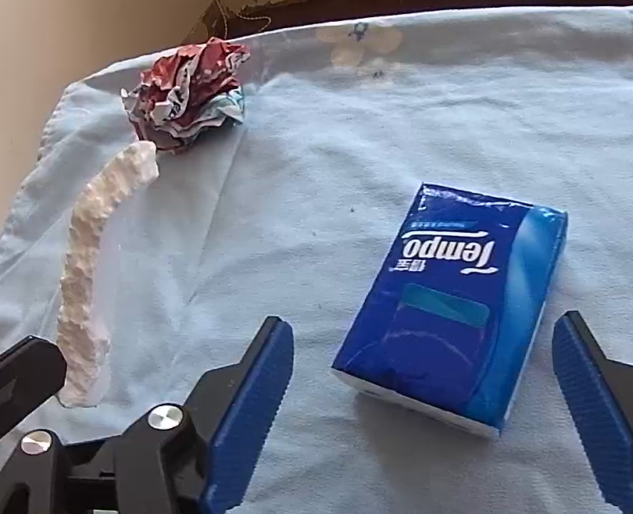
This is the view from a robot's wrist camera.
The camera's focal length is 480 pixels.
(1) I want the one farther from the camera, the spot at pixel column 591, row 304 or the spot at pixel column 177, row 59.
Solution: the spot at pixel column 177, row 59
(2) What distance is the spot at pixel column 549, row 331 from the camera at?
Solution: I'd estimate 14.4 cm.
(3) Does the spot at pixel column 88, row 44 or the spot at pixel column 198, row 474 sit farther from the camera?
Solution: I think the spot at pixel column 88, row 44.
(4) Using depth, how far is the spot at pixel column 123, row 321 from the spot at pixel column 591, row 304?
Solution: Around 19.7 cm.
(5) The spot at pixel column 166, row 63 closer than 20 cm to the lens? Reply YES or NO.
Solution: NO
